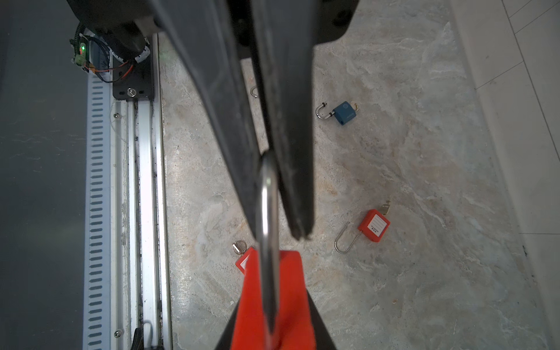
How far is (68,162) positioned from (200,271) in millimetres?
299

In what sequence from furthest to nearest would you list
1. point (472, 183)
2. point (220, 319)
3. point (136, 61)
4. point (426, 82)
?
1. point (426, 82)
2. point (472, 183)
3. point (136, 61)
4. point (220, 319)

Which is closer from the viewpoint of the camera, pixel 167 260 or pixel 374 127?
pixel 167 260

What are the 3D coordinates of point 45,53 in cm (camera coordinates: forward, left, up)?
(37.9, 43.1, 24.7)

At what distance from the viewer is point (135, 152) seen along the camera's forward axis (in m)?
0.37

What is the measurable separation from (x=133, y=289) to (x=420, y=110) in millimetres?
670

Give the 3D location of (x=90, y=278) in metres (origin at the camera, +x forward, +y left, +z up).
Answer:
(0.325, 0.298, -0.137)

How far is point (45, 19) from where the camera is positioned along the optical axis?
390 millimetres

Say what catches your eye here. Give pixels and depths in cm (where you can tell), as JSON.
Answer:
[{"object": "key", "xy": [385, 207], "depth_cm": 38.9}, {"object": "silver shackle", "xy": [268, 212]}, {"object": "blue padlock", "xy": [343, 112], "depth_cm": 41.1}]

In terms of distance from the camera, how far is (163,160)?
37.5cm

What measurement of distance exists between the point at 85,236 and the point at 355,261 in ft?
1.59

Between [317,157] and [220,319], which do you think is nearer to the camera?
[220,319]

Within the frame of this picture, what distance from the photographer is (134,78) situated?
378 mm

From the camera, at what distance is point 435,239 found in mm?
402

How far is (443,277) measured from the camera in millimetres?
391

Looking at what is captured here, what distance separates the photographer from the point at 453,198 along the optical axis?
0.42m

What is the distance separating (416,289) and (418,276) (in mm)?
23

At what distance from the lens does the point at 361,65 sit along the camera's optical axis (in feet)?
1.48
